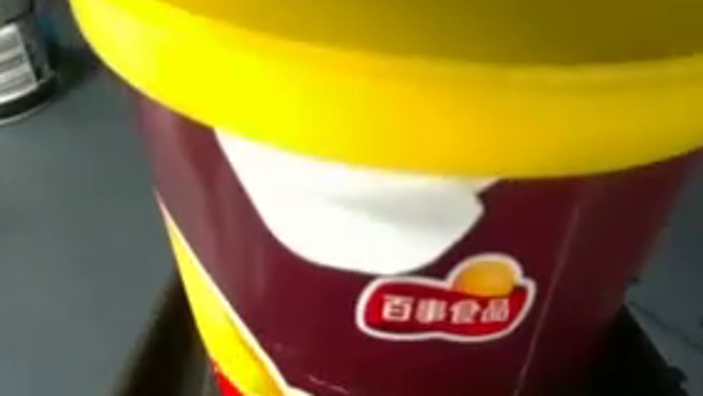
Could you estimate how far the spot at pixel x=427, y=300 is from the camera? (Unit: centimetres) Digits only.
6.4
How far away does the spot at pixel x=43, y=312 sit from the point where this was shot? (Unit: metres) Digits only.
0.308
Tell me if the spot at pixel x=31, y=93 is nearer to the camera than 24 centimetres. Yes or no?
no
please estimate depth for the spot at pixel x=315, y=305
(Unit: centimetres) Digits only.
6.5
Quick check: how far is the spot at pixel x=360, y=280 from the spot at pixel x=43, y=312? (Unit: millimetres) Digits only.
274
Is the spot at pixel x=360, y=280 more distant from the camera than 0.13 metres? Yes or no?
no
